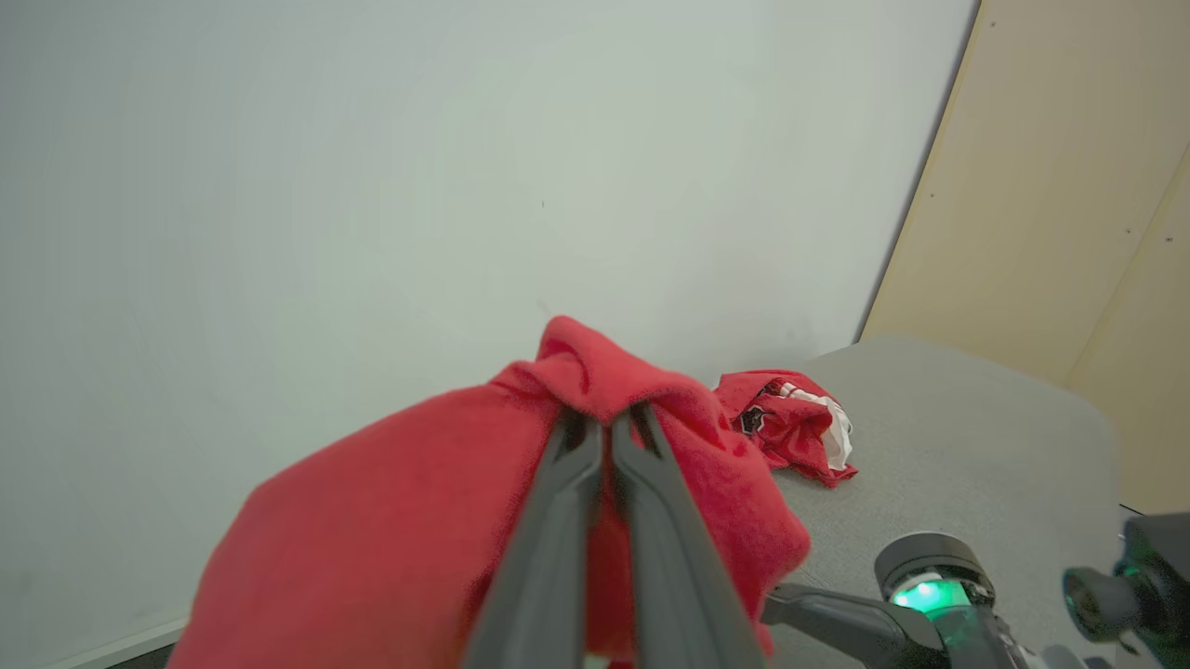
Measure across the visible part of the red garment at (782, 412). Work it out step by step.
Actual size ≈ 16.9 cm
Opposite edges: (744, 371), (844, 479)
Size in the image = sqrt((844 - 744)^2 + (479 - 371)^2) = 147 px
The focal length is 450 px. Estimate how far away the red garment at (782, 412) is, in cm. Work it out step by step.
Distance = focal length * actual size / size in the image = 450 * 16.9 / 147 = 51.7 cm
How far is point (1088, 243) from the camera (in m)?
1.001
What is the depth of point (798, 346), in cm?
137.3
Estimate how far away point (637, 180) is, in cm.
74.9
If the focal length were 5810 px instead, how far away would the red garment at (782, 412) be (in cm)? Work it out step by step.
Distance = focal length * actual size / size in the image = 5810 * 16.9 / 147 = 668.0 cm
